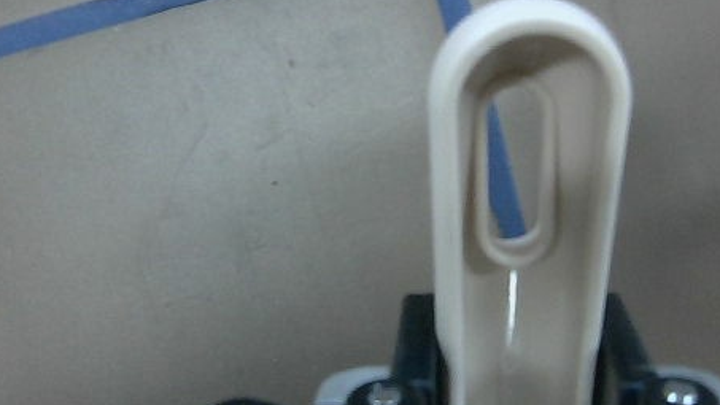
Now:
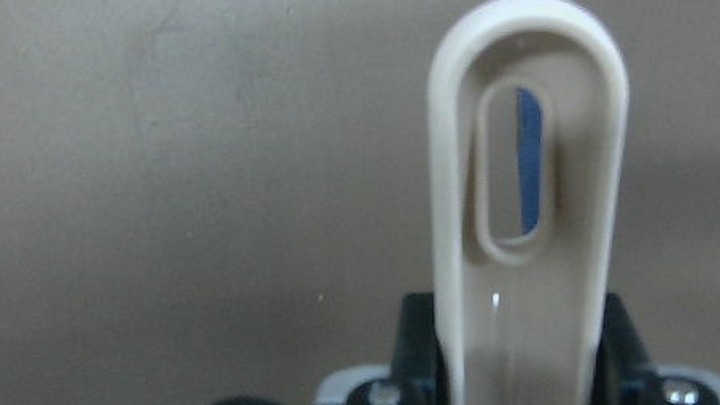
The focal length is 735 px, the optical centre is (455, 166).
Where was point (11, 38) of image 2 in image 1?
[34, 245]
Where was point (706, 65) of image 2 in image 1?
[676, 178]
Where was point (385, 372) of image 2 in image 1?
on the gripper
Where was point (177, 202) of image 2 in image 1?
[196, 374]
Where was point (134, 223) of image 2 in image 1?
[160, 399]
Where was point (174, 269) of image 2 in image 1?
out of view
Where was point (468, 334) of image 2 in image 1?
moved
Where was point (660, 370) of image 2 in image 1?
on the gripper
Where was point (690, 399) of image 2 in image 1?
on the gripper
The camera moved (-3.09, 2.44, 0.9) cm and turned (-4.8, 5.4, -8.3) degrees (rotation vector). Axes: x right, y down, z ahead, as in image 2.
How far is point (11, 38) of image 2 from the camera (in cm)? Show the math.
Match in image 1: (34, 245)
Lens distortion: small
Corrected for the turn = (34, 245) rotated by (4.8, -5.4, 8.3) degrees = (-65, 116)
Disparity in y = 116 - 38 = 78 px
Pixels from centre = 116 - 166 = -50 px
Depth = (focal length · move down - pixels from centre · move ahead) / disparity = (735 · 2.44 - (-50) · 0.9) / 78 = (1793.4 - (-45)) / 78 = 1838.4 / 78 = 23.6 cm
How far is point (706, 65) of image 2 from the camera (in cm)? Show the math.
Match in image 1: (676, 178)
Lens distortion: small
Corrected for the turn = (676, 178) rotated by (4.8, -5.4, 8.3) degrees = (603, 143)
Disparity in x = 603 - 706 = -103 px
Pixels from centre = 603 - 455 = 148 px
Depth = (focal length · move right - pixels from centre · move ahead) / disparity = (735 · (-3.09) - 148 · 0.9) / (-103) = (-2271.15 - 133.2) / (-103) = -2404.35 / (-103) = 23.3 cm
